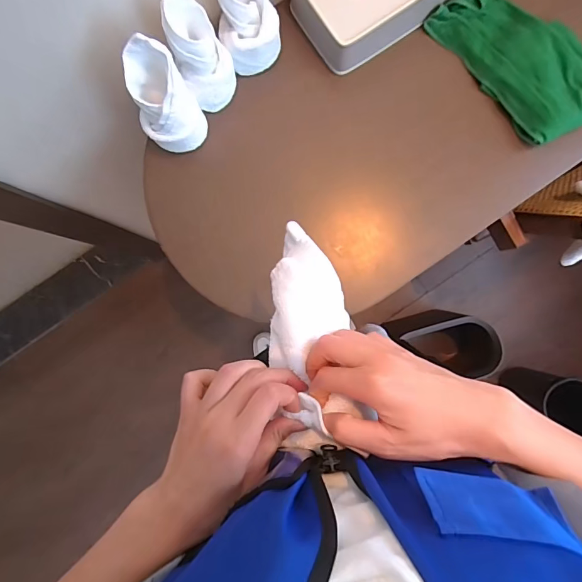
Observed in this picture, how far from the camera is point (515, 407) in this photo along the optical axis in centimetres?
27.2

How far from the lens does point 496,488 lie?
23.3cm

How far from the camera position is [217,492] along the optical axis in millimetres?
274

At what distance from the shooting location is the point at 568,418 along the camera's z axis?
3.695ft

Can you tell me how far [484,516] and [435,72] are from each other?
597 millimetres

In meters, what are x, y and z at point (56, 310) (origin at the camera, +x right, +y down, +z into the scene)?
(-0.816, 0.066, 1.442)

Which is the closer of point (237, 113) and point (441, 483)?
point (441, 483)

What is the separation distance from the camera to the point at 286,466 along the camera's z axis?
0.915 ft

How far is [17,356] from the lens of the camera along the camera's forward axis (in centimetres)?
143.1

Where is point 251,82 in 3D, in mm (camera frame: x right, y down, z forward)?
(-61, -317, 618)

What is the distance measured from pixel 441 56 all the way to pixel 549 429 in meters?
0.55

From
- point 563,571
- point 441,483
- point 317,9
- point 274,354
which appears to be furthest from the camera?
point 317,9

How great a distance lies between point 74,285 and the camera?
1.44 meters

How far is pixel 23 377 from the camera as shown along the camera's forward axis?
4.904ft

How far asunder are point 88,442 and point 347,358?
1694 millimetres

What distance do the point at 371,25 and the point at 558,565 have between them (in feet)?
1.97

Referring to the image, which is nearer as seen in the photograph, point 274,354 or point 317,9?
point 274,354

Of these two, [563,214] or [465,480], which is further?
[563,214]

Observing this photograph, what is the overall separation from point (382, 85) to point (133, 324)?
49.28 inches

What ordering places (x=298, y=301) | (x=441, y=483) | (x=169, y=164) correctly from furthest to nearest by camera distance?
(x=169, y=164), (x=298, y=301), (x=441, y=483)

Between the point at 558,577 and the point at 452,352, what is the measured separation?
4.133ft

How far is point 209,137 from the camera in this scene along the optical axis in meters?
0.62

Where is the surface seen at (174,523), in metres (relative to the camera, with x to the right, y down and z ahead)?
(-0.076, 0.152, 0.274)
